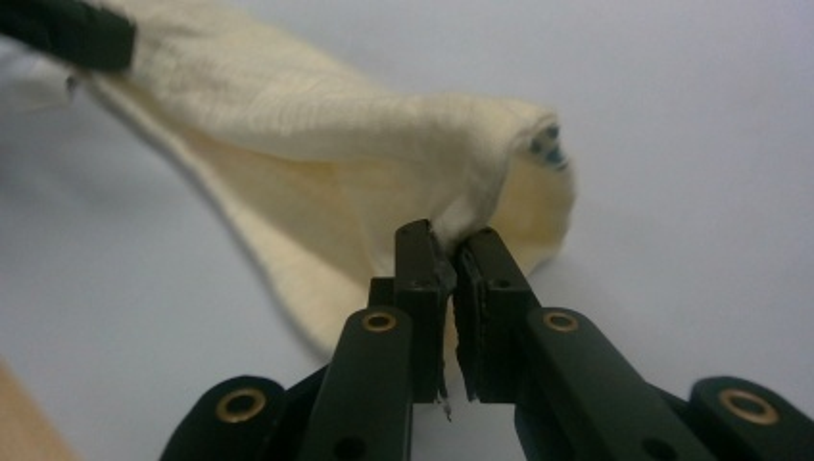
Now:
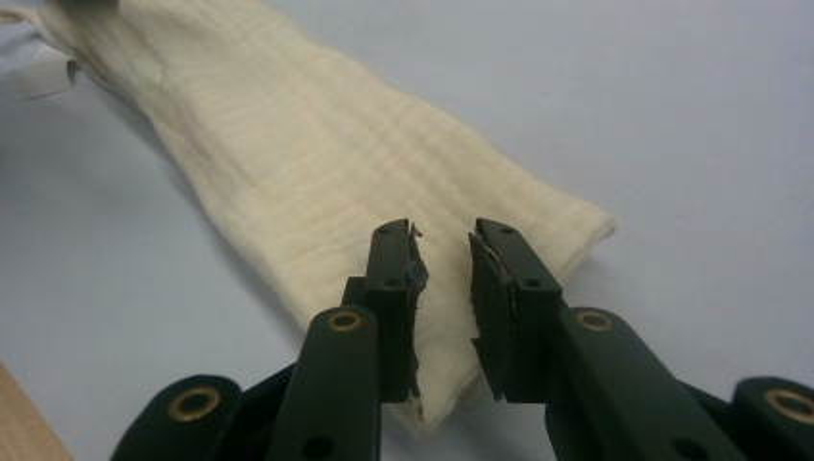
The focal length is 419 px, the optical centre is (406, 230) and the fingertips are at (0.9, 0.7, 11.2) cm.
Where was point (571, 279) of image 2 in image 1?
[534, 278]
